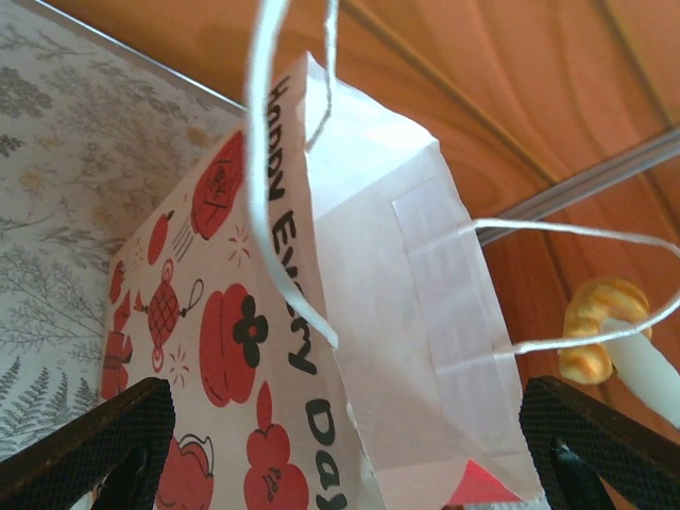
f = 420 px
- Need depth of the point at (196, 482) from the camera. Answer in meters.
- Roughly 0.190 m from the viewpoint.
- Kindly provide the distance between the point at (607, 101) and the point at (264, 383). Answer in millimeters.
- Somewhere around 728 mm.
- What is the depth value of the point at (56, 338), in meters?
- Estimated at 0.306 m.
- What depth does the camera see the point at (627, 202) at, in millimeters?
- Close to 765 mm.
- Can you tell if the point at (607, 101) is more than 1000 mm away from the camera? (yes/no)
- No.
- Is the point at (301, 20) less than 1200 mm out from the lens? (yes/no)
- Yes.
